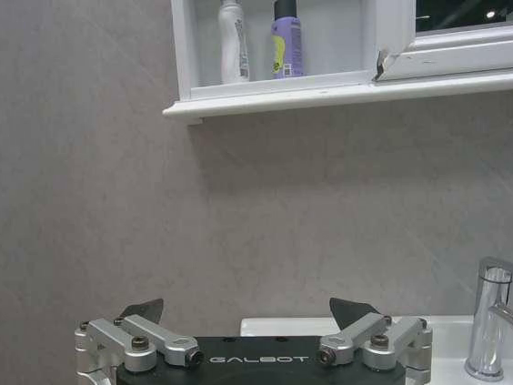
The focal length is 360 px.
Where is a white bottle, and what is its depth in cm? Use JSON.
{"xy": [232, 31], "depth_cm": 51.3}
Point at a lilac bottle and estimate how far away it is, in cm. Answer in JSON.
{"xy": [286, 32], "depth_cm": 50.5}
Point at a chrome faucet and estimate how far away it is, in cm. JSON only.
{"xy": [497, 273], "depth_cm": 50.5}
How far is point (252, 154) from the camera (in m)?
0.598
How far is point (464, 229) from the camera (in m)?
0.588
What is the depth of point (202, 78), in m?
0.574
